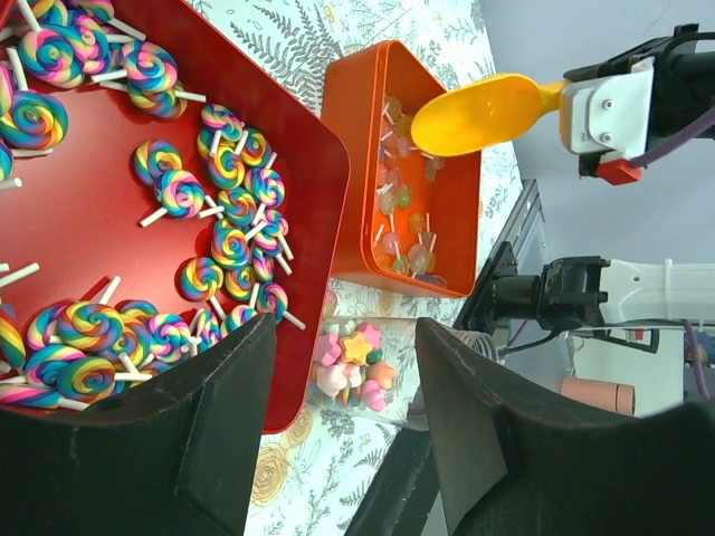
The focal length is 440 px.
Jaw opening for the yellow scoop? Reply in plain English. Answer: Around 2.3 inches across.
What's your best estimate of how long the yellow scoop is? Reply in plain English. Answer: 5.6 inches end to end.
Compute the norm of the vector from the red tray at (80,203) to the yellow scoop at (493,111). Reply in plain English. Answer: Best guess: 13.4 inches.
